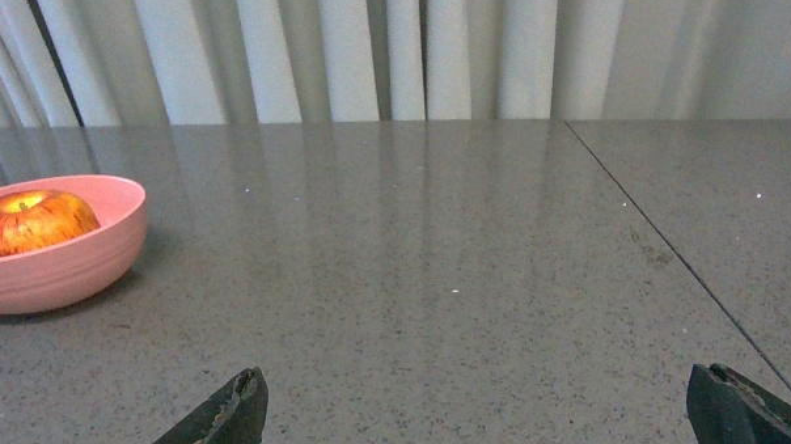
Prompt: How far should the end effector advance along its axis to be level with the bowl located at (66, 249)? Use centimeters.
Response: 18.0cm

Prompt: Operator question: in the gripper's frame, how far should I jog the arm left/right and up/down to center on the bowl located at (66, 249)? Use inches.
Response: Left by 8.2in, then down by 2.8in

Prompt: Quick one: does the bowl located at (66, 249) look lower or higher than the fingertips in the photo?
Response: Higher

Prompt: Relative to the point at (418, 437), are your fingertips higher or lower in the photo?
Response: Higher

